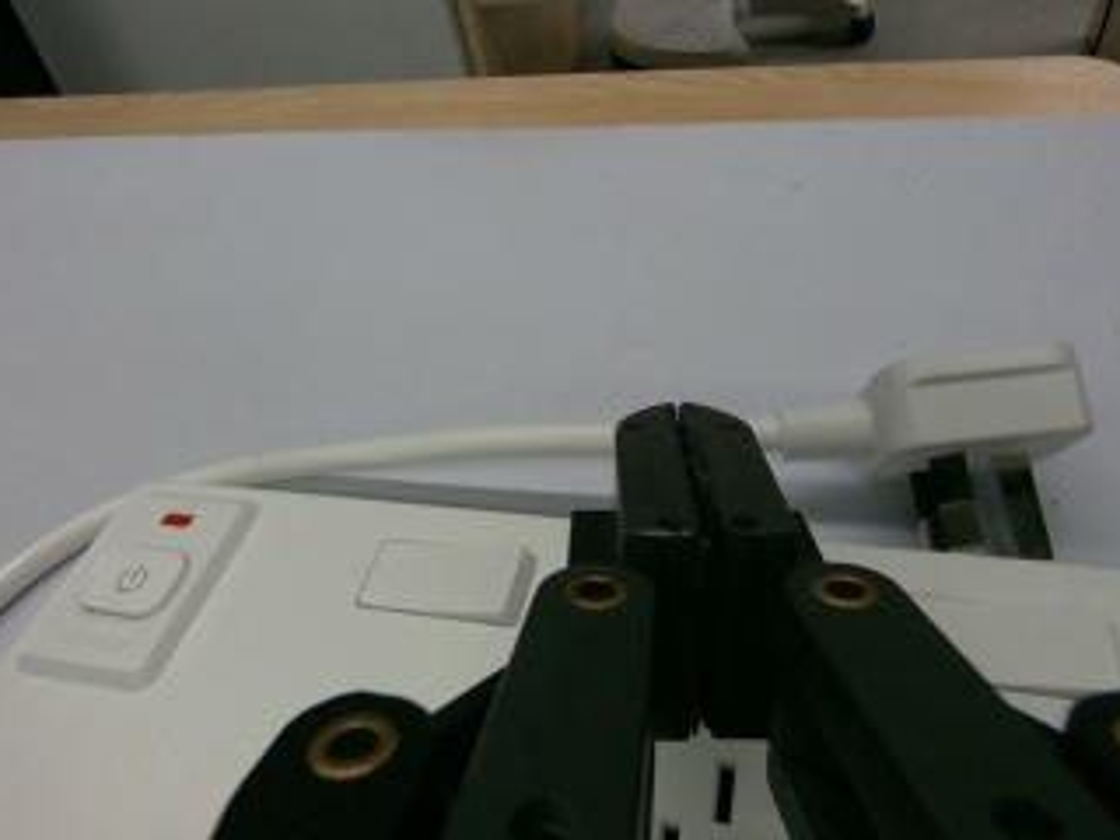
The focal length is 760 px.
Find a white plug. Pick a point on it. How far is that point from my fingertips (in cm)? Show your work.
Where the fingertips would meet: at (671, 463), depth ≈ 11.2 cm
White plug: at (992, 404), depth ≈ 13.1 cm
Forward = object depth - fingertip depth = 13.1 - 11.2 = 1.9 cm
Right of the fingertips ≈ 5.7 cm
Down from the fingertips ≈ -0.9 cm
Straight-line distance = sqrt(forward^2 + right^2 + down^2) = sqrt(1.9^2 + 5.7^2 + (-0.9)^2) = 6.1 cm
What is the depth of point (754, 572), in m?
0.075
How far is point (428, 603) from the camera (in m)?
0.127
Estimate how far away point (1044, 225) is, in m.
0.215
